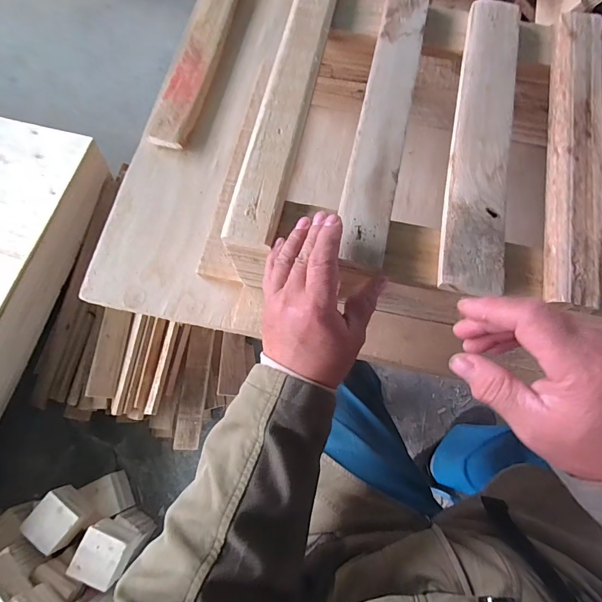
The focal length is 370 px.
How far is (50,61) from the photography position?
1.510 metres

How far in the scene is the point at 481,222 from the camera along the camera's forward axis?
0.339 m

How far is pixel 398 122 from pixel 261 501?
37.2 cm

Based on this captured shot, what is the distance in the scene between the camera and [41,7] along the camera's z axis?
5.375ft

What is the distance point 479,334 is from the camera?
0.264 meters

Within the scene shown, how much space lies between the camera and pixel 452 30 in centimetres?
42.9

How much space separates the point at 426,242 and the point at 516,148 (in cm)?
31.6

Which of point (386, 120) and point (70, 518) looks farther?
point (70, 518)

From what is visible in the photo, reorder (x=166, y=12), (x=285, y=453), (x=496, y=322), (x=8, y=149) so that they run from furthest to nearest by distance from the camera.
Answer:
(x=166, y=12)
(x=8, y=149)
(x=285, y=453)
(x=496, y=322)

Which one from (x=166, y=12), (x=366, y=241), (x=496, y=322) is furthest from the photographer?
(x=166, y=12)

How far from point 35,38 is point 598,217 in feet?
6.918

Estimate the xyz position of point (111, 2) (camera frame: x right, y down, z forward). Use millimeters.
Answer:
(-835, -1318, 1664)

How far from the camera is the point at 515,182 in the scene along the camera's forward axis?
516mm

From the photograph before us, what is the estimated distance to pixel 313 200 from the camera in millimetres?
513

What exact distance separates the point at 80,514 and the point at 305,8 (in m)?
1.063

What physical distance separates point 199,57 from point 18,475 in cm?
109.8

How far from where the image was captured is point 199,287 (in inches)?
18.75

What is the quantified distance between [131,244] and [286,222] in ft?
0.814

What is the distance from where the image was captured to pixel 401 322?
43.9 centimetres

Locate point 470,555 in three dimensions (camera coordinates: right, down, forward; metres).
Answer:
(0.158, 0.236, 0.333)

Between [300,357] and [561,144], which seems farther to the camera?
[561,144]

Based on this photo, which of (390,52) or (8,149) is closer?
(390,52)

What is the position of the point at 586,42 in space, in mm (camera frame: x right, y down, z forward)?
(316, -286, 398)
